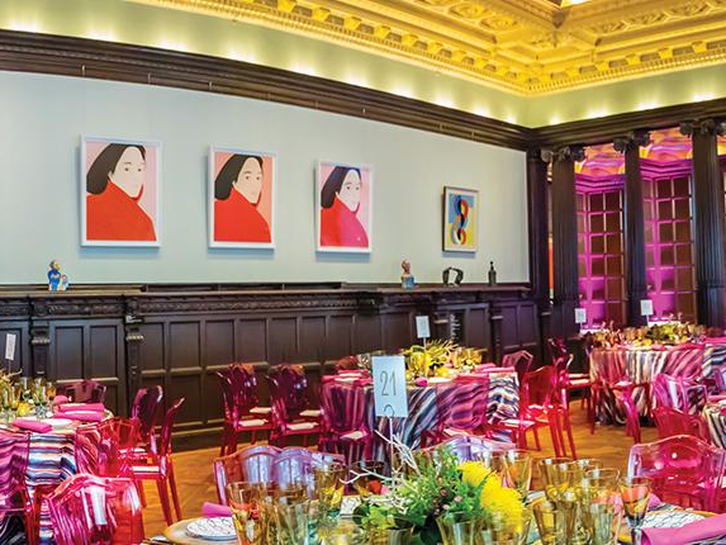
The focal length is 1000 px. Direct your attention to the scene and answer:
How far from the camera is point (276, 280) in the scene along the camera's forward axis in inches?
431

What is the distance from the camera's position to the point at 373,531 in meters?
2.18

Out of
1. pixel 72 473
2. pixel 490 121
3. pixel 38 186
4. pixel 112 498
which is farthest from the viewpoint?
pixel 490 121

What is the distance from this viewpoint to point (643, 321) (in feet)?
44.0

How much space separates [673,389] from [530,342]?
27.8 ft

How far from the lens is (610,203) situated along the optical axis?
19051 millimetres

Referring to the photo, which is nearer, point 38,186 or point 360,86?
point 38,186

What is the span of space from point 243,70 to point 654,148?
31.1 feet

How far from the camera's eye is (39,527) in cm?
526

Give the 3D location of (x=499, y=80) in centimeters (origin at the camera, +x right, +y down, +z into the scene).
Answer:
(197, -275, 1423)

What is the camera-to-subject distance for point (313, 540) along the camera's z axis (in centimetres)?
219

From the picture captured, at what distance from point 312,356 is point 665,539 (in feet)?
26.6

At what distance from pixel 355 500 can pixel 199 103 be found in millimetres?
7860

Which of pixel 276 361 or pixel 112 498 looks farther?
pixel 276 361

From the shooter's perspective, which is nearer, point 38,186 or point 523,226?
point 38,186

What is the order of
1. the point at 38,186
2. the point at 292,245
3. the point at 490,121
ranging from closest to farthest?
the point at 38,186
the point at 292,245
the point at 490,121

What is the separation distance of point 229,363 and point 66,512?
6853mm

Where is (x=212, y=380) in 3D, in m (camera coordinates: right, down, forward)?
(-1.46, 1.05, 9.81)

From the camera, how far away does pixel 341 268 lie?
38.3 ft

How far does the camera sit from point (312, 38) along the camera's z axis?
37.8 feet

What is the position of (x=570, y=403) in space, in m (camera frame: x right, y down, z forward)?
(2.69, 1.70, 12.80)

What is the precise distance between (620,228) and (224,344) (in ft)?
36.2

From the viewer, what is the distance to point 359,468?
2790mm
